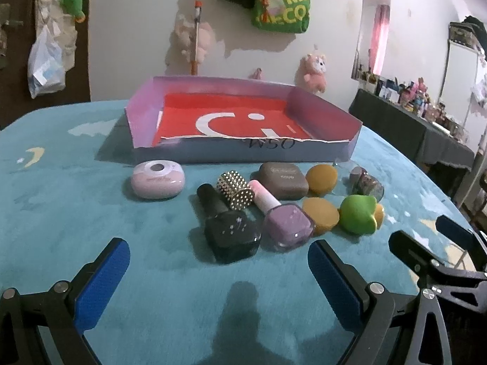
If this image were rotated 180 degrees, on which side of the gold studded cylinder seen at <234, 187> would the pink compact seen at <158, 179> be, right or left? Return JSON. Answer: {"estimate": "right"}
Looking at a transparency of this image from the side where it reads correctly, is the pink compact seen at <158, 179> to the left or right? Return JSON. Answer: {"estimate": "left"}
